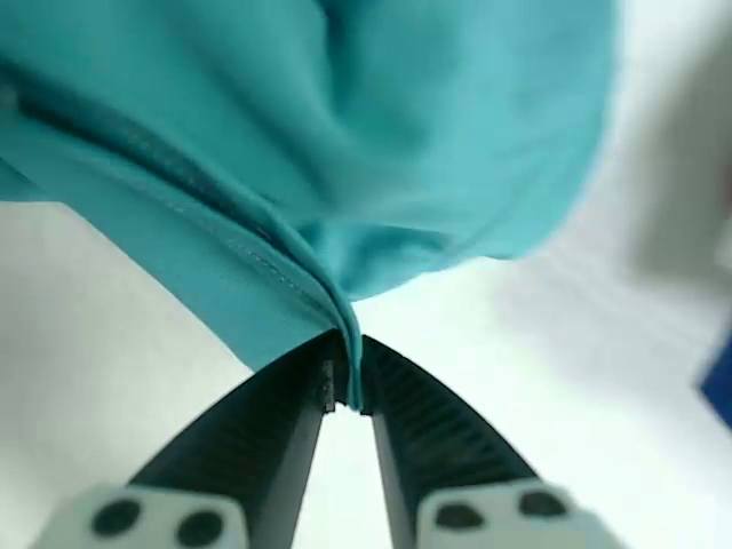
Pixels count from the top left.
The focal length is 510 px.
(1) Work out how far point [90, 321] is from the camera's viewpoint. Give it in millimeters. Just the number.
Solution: 177
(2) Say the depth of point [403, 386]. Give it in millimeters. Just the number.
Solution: 114
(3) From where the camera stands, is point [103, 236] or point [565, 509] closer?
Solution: point [565, 509]
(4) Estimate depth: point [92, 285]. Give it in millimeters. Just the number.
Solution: 172
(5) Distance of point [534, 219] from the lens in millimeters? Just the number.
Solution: 155
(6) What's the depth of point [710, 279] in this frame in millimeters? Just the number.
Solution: 170
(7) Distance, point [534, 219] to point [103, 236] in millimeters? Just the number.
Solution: 135
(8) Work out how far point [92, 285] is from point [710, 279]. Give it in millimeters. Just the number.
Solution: 204
